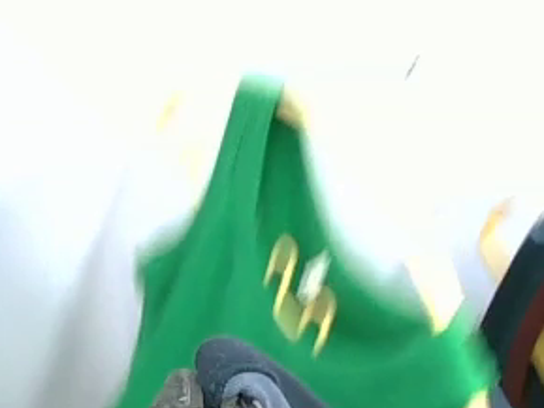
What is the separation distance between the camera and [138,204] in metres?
0.688

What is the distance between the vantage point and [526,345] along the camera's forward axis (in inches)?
22.89

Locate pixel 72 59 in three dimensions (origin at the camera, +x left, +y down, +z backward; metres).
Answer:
(0.161, -0.115, -0.597)

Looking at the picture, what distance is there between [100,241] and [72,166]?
0.086 metres

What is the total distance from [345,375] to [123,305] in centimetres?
38.1

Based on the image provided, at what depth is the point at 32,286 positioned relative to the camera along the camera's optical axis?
2.271 feet

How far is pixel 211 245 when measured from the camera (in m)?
0.529

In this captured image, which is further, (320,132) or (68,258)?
(68,258)

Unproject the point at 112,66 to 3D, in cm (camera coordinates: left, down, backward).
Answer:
(13.2, -11.2, -61.3)

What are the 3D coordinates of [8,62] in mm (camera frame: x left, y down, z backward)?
(207, -110, -579)

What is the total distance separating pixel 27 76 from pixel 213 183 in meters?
0.186

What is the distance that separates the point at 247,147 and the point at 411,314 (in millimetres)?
171

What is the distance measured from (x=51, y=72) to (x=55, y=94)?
0.020 m

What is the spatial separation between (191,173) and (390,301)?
0.313 meters

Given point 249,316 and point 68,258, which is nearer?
point 249,316

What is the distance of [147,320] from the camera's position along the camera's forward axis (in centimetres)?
58.7

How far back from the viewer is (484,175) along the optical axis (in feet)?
2.726

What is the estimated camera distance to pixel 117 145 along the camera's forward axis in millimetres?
650

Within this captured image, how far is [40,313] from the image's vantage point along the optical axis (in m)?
0.711

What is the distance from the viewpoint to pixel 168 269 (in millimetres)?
569
